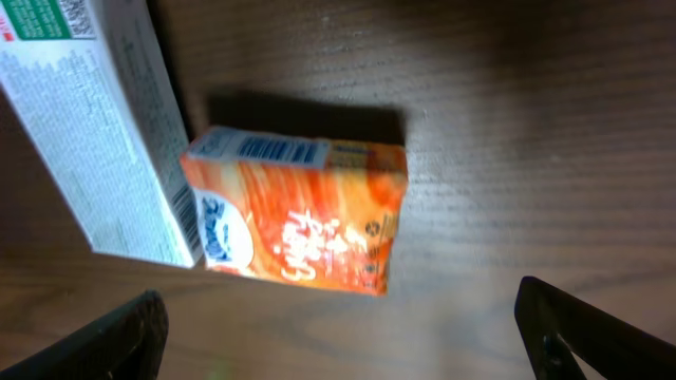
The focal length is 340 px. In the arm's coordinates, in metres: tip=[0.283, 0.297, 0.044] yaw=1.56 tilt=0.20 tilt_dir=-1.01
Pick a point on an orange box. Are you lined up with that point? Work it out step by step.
Orange box: at (299, 196)
Going straight down, the gripper lands at: (346, 257)
Offset right in the picture: about -0.016 m
Offset up in the picture: about 0.021 m
Picture right, in the arm's axes = (cos(yaw), sin(yaw)) = (cos(1.56), sin(1.56)) = (0.011, 1.000)
Picture up, in the arm's axes = (-sin(yaw), cos(yaw)) = (-1.000, 0.011)
Move = offset right * picture right + offset up * picture up = -0.016 * (0.011, 1.000) + 0.021 * (-1.000, 0.011) = (-0.021, -0.016) m
Target = tip + move = (0.283, 0.297) + (-0.021, -0.016) = (0.262, 0.281) m
Length of the move = sqrt((-0.021)^2 + (-0.016)^2) = 0.026 m
Lined up (within 0.02 m)? 0.026 >= 0.02, so no
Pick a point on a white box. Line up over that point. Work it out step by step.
White box: at (86, 78)
Going straight down, the gripper lands at: (346, 257)
Offset right in the picture: about -0.076 m
Offset up in the picture: about 0.056 m
Picture right, in the arm's axes = (cos(yaw), sin(yaw)) = (cos(1.56), sin(1.56)) = (0.011, 1.000)
Picture up, in the arm's axes = (-sin(yaw), cos(yaw)) = (-1.000, 0.011)
Move = offset right * picture right + offset up * picture up = -0.076 * (0.011, 1.000) + 0.056 * (-1.000, 0.011) = (-0.057, -0.075) m
Target = tip + move = (0.283, 0.297) + (-0.057, -0.075) = (0.226, 0.222) m
Length of the move = sqrt((-0.057)^2 + (-0.075)^2) = 0.094 m
Lined up to begin with (within 0.02 m)? 0.094 >= 0.02, so no
